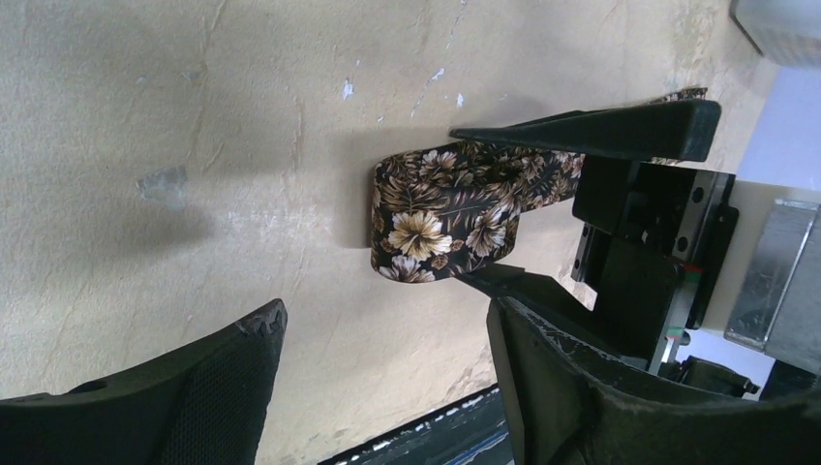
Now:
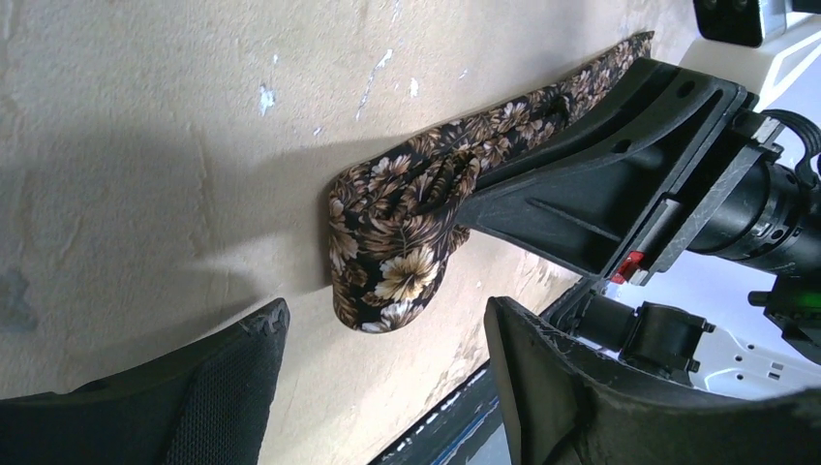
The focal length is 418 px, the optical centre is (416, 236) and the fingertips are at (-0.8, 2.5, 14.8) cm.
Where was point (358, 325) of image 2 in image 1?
[377, 267]
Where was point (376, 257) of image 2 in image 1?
[390, 208]
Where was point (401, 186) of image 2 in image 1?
[444, 175]
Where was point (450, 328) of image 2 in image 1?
[477, 327]
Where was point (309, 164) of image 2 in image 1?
[371, 142]
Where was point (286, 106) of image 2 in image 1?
[360, 96]
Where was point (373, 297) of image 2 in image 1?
[387, 244]
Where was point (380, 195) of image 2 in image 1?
[429, 178]
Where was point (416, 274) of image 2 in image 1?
[422, 236]
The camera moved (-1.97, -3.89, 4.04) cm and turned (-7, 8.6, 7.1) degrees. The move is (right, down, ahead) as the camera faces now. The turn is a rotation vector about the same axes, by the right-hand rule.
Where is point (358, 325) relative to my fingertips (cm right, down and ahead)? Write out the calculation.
In image 1: (377, 267)
Lens distortion: small
Corrected for the turn = (377, 267) rotated by (7, -8.6, -7.1) degrees = (314, 225)
Shift in y = 225 - 325 = -100 px
Pixels from centre = 225 - 236 = -11 px
Depth = (focal length * move down - pixels from centre * move ahead) / shift = (418 * (-3.89) - (-11) * 4.04) / (-100) = (-1626.02 - (-44.44)) / (-100) = -1581.58 / (-100) = 15.8 cm
Right of the camera = (x - centre x) * depth / focal length = (358 - 416) * 15.8 / 418 = -2.2 cm
Down from the camera = (y - centre y) * depth / focal length = (325 - 236) * 15.8 / 418 = 3.4 cm
From the fingertips = (right, down, depth) - fingertips = (-2.2, 3.4, 15.8) - (-0.8, 2.5, 14.8) = (-1.4, 0.9, 1.0) cm
Between the fingers? maybe
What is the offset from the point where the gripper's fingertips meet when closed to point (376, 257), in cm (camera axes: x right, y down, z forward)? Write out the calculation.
In image 1: (390, 208)
Lens distortion: small
Corrected for the turn = (390, 208) rotated by (7, -8.6, -7.1) degrees = (318, 162)
Shift in y = 162 - 257 = -95 px
Pixels from centre = 162 - 236 = -74 px
Depth = (focal length * move down - pixels from centre * move ahead) / shift = (418 * (-3.89) - (-74) * 4.04) / (-95) = (-1626.02 - (-298.96)) / (-95) = -1327.06 / (-95) = 14.0 cm
Right of the camera = (x - centre x) * depth / focal length = (376 - 416) * 14.0 / 418 = -1.3 cm
Down from the camera = (y - centre y) * depth / focal length = (257 - 236) * 14.0 / 418 = 0.7 cm
From the fingertips = (right, down, depth) - fingertips = (-1.3, 0.7, 14.0) - (-0.8, 2.5, 14.8) = (-0.5, -1.8, -0.8) cm
Between the fingers? no
